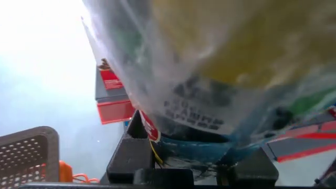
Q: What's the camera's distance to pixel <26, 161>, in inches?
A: 12.7 inches
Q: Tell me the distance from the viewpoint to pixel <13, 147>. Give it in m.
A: 0.295 metres
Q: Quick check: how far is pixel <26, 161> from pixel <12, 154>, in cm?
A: 2.8 centimetres
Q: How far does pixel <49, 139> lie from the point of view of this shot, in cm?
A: 29.1 centimetres
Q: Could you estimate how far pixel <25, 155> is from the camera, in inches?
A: 12.4 inches
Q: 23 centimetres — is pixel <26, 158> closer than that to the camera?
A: No
